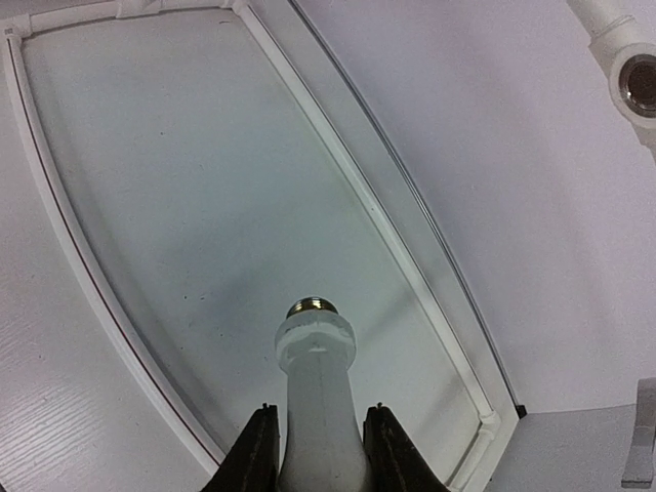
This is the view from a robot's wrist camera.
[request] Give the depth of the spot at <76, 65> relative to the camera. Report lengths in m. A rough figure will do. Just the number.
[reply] 0.33
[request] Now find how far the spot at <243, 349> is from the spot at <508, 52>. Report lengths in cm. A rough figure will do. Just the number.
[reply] 56
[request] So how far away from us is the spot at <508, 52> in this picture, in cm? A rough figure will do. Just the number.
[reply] 44
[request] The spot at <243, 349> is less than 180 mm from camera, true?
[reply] No
